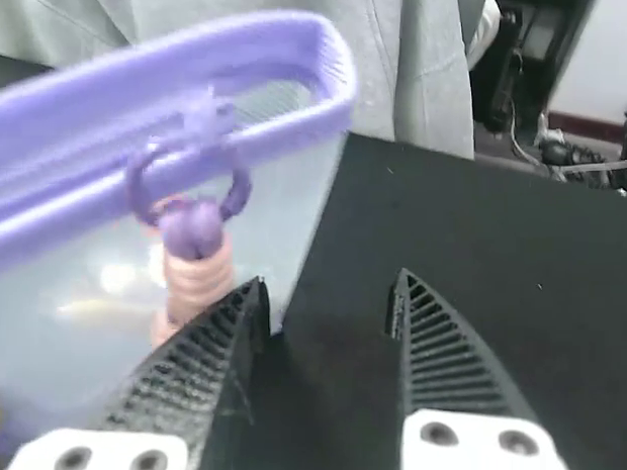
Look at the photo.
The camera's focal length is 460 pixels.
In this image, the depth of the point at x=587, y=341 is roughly 28.5 cm.
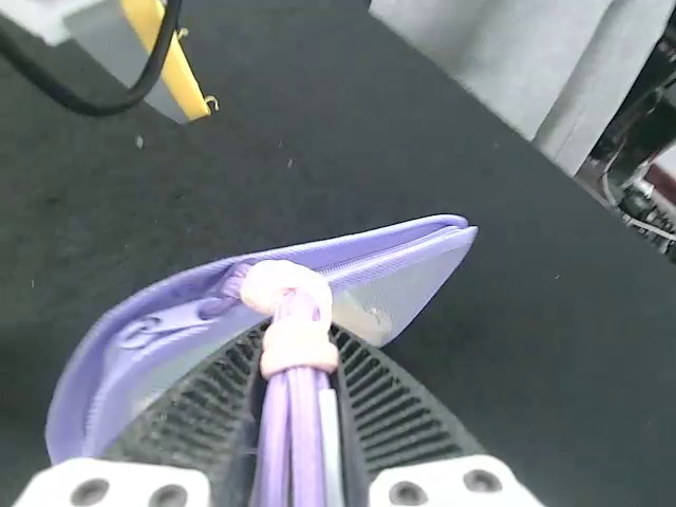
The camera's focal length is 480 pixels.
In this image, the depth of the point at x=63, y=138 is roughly 35.0 cm.
